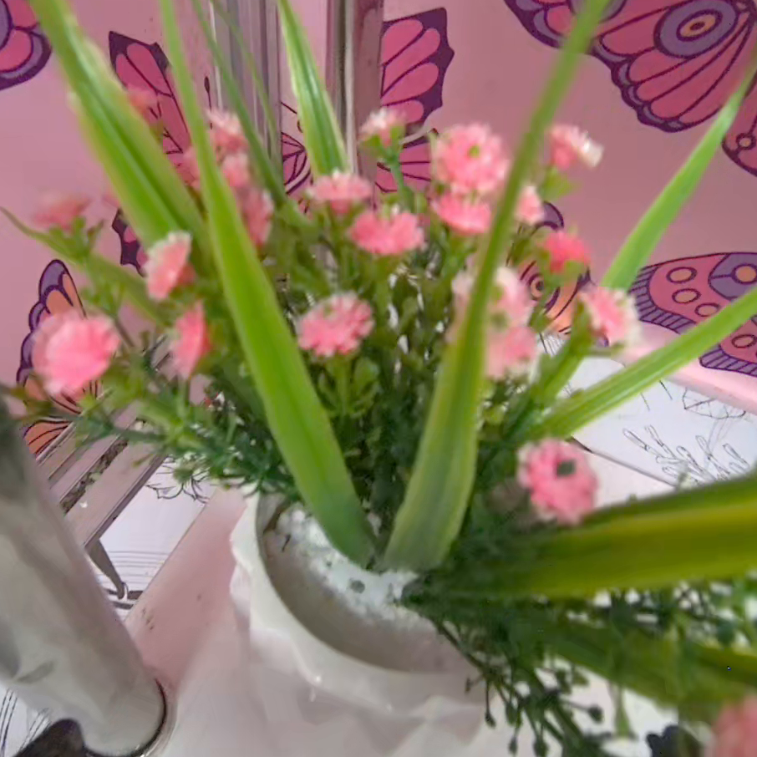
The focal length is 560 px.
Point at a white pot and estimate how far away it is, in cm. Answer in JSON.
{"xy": [310, 643], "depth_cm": 12.3}
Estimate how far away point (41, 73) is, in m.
0.274
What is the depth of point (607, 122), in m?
0.348
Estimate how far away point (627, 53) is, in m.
0.321
